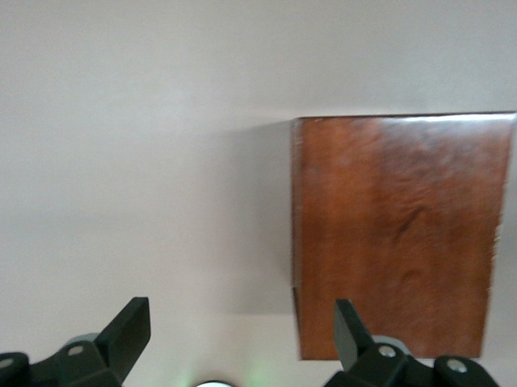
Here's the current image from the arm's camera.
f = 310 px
(1) Find the gripper displacement, left-right and up-down in the camera view, that aligns it with the block at (397,193).
Solution: Right by 7.2 in / up by 1.8 in
